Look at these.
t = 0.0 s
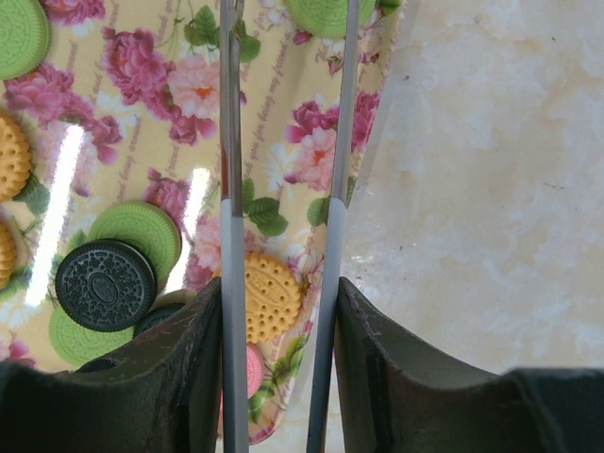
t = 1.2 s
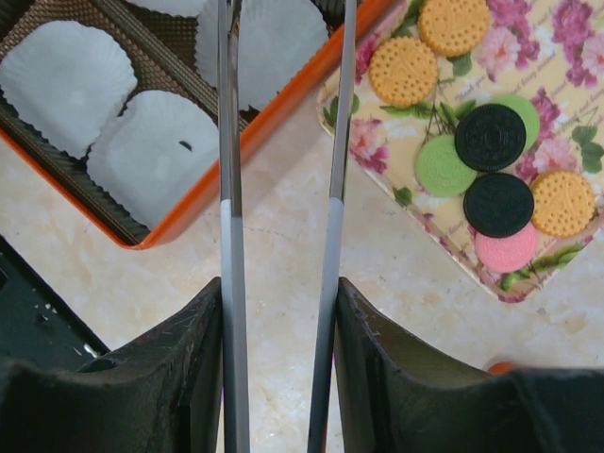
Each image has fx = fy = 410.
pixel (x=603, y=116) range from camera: 11.8 inches
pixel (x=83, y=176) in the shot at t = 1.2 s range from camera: 10.9 inches
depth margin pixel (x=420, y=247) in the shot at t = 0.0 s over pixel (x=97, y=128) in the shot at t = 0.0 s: 1.2 inches
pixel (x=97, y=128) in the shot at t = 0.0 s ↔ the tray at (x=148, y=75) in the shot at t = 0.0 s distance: 1.4 inches
